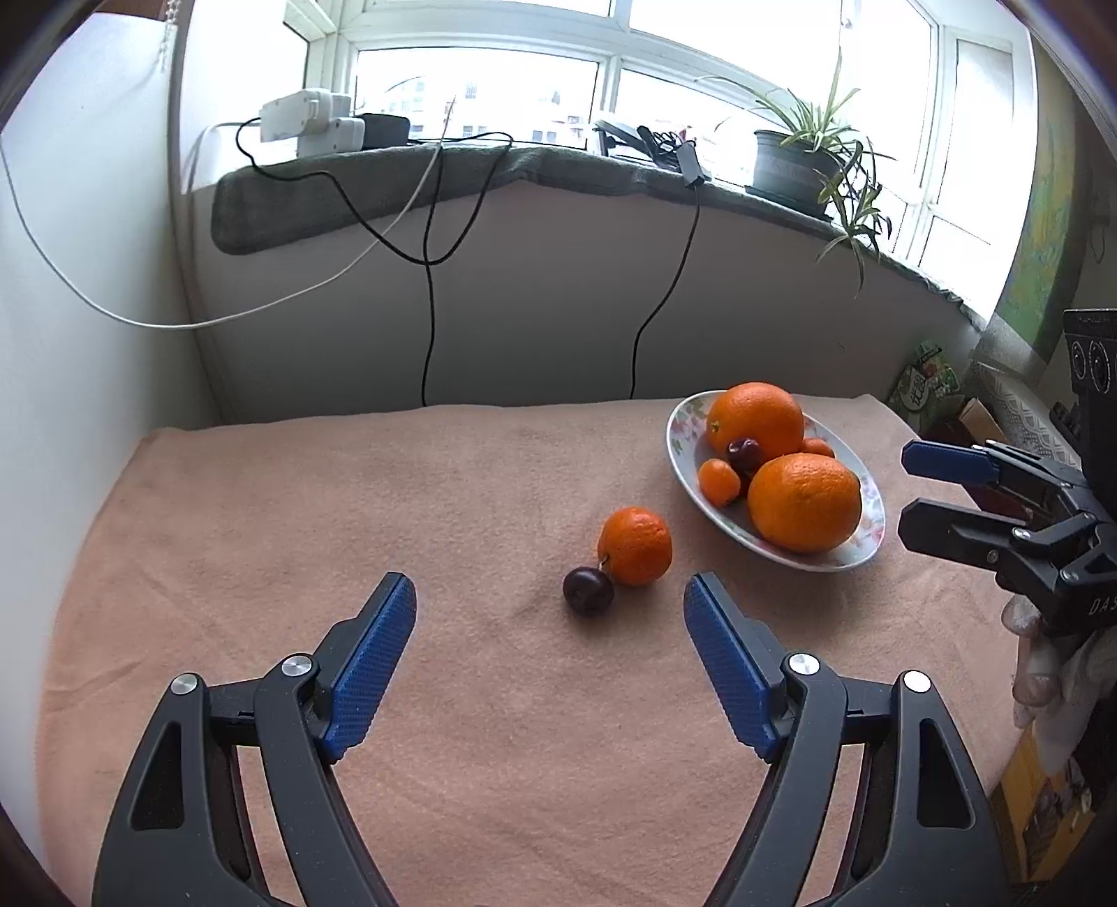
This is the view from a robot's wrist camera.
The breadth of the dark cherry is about 26 mm.
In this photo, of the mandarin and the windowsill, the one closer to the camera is the mandarin.
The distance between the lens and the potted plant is 426 mm.
